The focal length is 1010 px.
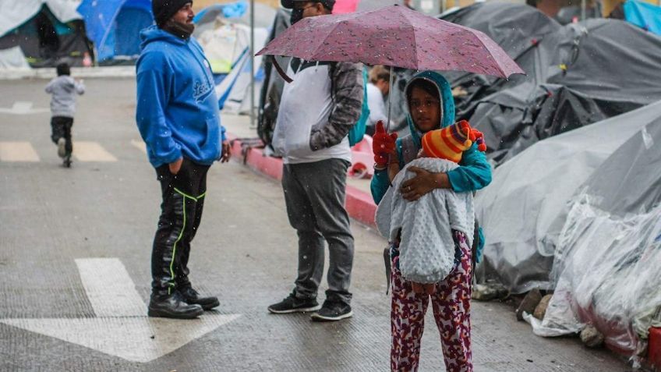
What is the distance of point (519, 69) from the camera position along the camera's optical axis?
422 cm

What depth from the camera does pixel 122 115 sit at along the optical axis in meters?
21.0

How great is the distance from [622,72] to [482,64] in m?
7.14

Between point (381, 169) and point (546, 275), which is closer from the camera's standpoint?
point (381, 169)

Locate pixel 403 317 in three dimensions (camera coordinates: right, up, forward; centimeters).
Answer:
(31, -55, 424)

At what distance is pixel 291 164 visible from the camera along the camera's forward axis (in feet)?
19.8

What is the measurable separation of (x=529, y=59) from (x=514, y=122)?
2136 mm

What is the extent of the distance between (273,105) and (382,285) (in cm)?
252

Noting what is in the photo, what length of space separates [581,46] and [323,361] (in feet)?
23.0

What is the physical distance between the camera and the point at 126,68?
111 ft

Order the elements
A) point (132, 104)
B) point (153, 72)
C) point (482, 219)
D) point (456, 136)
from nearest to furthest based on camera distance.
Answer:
1. point (456, 136)
2. point (153, 72)
3. point (482, 219)
4. point (132, 104)

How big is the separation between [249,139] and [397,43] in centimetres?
1174

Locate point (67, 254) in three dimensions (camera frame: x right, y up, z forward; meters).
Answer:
(-2.07, -0.54, 7.93)

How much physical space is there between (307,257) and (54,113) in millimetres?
8767

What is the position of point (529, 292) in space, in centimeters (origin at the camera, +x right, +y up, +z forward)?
(126, -68, 641)

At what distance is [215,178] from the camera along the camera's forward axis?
1312cm

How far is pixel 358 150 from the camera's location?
1261 centimetres

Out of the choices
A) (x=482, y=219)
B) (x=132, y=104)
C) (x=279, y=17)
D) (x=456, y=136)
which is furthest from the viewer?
(x=132, y=104)

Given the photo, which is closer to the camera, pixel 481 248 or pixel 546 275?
pixel 481 248

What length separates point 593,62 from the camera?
36.0 ft

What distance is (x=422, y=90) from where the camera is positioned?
4164 mm

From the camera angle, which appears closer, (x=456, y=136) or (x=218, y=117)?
(x=456, y=136)

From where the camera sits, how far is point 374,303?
6617 millimetres
